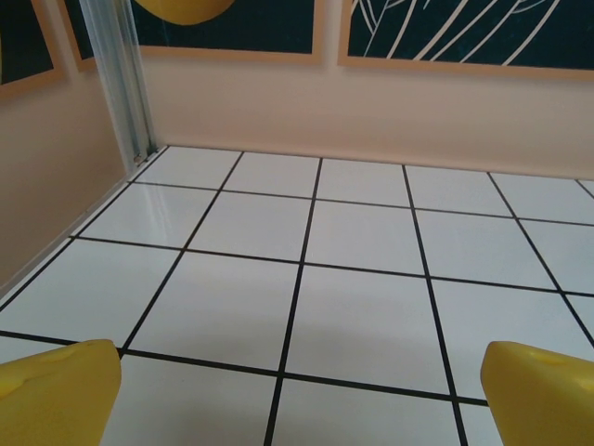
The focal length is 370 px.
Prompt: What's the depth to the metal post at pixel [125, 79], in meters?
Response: Depth: 0.449 m.

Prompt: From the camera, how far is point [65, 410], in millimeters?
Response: Maybe 74 mm.

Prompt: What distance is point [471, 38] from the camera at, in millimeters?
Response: 398 mm from the camera.

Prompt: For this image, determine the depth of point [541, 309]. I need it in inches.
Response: Depth: 10.3 in.

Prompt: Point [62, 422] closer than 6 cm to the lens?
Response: no

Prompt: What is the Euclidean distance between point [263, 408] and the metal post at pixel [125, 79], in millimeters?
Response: Around 421 mm.

